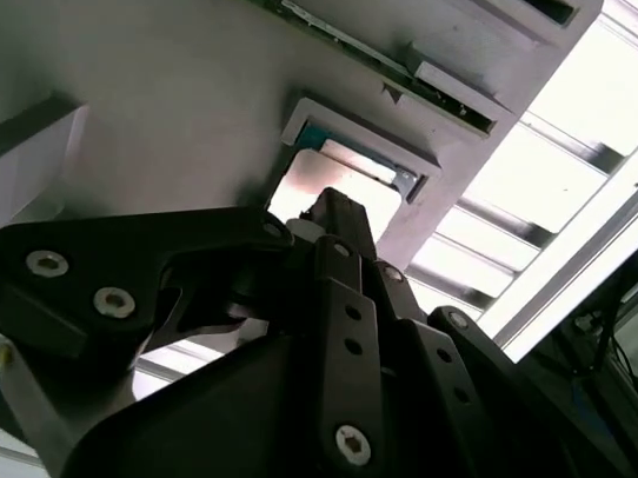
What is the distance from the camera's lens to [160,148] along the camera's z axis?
17.7cm

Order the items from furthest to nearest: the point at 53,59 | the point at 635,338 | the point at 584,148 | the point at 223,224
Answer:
1. the point at 635,338
2. the point at 584,148
3. the point at 53,59
4. the point at 223,224

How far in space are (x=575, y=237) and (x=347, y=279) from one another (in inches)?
5.47

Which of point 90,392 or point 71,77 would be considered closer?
point 90,392

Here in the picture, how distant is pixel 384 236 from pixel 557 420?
107 mm

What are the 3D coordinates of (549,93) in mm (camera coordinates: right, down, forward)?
(84, -53, 173)

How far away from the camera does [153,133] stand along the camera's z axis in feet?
0.57

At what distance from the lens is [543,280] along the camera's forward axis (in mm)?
217

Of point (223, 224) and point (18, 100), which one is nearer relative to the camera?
point (223, 224)

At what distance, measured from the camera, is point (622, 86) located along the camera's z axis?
0.17m

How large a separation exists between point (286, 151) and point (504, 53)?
0.271 ft

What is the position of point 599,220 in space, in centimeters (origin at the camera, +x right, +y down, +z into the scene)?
(11.9, -0.8, 20.1)

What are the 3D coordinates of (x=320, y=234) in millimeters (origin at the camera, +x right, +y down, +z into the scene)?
(0, -1, 141)

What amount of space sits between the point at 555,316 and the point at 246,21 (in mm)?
190

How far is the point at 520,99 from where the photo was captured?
0.17 m

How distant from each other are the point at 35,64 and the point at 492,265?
20.0 cm

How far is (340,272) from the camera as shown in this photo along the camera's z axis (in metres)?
0.12

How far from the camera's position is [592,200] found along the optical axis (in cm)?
19.6

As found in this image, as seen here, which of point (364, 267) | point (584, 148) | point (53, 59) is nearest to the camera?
point (364, 267)

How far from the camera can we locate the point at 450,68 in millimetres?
162

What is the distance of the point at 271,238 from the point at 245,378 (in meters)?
0.04

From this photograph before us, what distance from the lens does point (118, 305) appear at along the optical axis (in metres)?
0.07

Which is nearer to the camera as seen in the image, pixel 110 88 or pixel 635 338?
pixel 110 88
